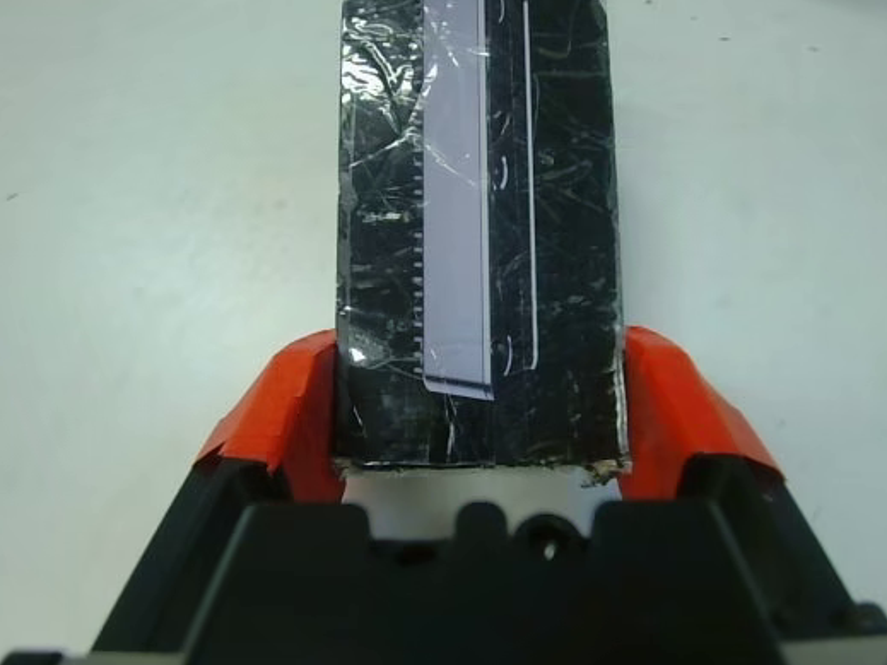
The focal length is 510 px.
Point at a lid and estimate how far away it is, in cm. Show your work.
Location: (481, 216)
Opposite edges: (340, 217), (616, 217)
Size in pixels = 616 - 340 = 276 px
Actual size: about 5.8 cm
Depth = focal length * actual size / size in pixels = 510 * 5.8 / 276 = 10.7 cm
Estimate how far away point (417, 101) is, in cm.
11.1
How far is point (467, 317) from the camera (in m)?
0.11
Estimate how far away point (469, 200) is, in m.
0.11
